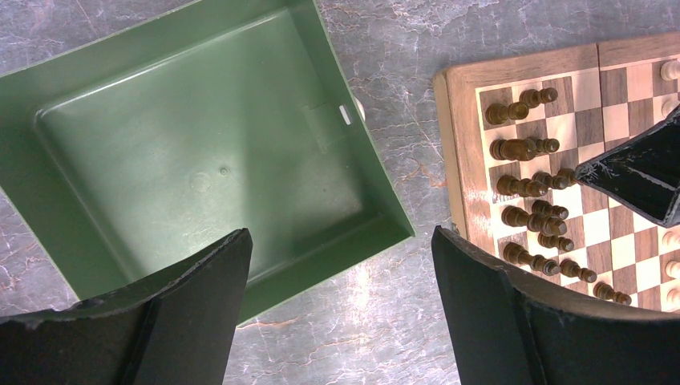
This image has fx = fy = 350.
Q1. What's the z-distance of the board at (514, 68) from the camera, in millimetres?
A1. 276mm

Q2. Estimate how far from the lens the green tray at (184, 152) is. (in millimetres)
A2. 251mm

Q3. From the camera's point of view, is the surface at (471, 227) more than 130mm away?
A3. yes

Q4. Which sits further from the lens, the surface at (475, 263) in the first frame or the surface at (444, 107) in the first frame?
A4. the surface at (444, 107) in the first frame

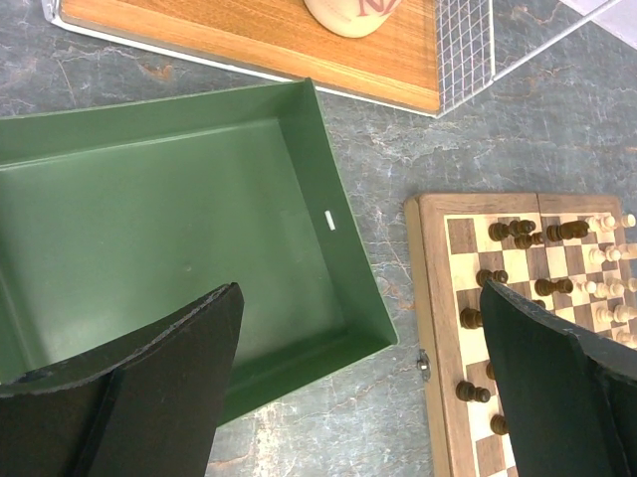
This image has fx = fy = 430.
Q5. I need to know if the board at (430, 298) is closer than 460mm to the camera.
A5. yes

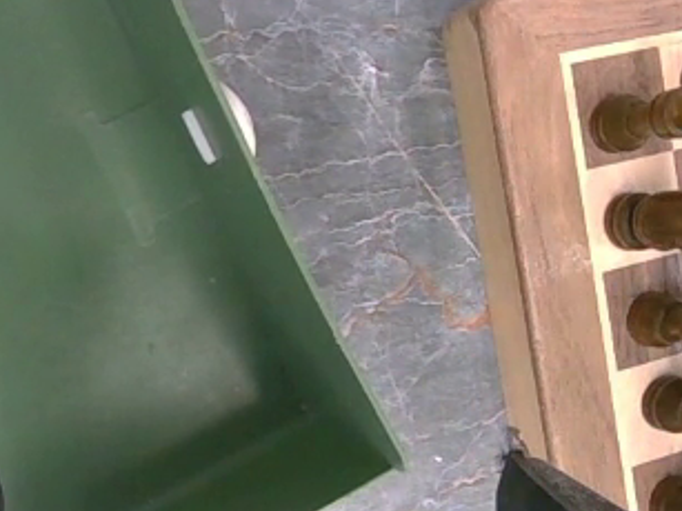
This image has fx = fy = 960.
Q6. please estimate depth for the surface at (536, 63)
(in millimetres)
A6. 283mm

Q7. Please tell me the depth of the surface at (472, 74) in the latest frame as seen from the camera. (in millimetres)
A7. 288mm

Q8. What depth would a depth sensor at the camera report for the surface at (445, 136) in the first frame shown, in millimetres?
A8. 287mm

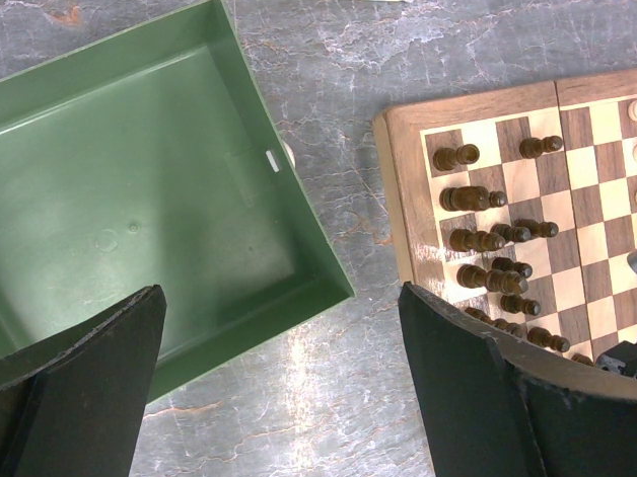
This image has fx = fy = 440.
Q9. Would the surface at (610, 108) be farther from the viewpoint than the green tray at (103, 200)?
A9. yes

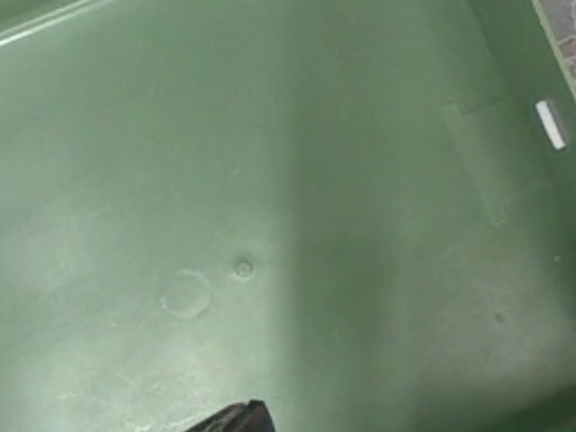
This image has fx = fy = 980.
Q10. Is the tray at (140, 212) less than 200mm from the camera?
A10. no

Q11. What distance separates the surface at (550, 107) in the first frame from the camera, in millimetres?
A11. 289mm

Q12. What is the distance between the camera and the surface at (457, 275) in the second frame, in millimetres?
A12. 351mm

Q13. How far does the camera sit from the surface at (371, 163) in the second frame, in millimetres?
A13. 364mm

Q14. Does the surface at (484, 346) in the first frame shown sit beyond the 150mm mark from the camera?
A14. no

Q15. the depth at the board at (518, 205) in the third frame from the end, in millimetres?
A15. 283mm

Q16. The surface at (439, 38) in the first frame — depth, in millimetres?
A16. 286mm

